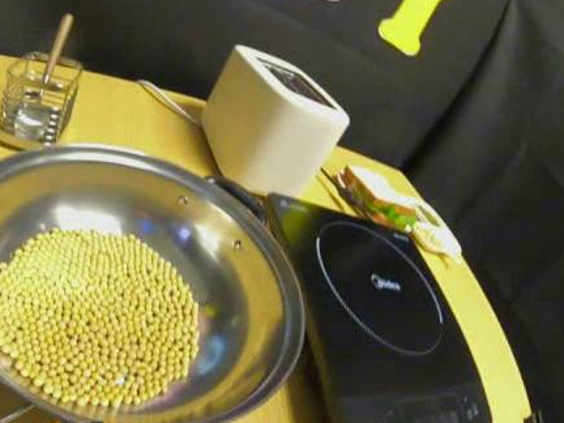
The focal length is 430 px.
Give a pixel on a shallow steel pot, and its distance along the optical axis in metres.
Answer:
(118, 280), 0.307 metres

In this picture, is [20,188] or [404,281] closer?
[20,188]

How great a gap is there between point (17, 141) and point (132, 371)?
0.322 metres

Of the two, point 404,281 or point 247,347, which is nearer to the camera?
point 247,347

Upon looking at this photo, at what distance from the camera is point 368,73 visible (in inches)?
40.27

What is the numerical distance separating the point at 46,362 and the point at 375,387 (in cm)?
26.8

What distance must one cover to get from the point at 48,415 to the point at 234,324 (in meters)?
0.161

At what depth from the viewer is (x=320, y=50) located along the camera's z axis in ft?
3.045

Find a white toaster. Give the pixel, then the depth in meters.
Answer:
[273,119], 0.507 meters

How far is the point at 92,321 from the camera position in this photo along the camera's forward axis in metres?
0.265

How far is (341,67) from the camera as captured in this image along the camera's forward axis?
0.979 meters

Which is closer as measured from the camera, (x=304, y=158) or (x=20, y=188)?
(x=20, y=188)

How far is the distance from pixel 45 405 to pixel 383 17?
3.503 ft

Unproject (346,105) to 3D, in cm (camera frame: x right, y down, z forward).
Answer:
(18.8, -30.2, 106.6)

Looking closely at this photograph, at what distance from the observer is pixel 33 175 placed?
0.945 feet

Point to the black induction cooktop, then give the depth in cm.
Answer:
[380, 320], 41.5 cm

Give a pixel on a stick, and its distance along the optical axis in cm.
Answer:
(59, 43), 43.3 cm

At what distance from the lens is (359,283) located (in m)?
0.446

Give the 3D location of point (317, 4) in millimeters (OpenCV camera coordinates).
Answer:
(134, -506, 843)

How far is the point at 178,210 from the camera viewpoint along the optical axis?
37.1cm

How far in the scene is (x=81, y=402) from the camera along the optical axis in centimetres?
21.2
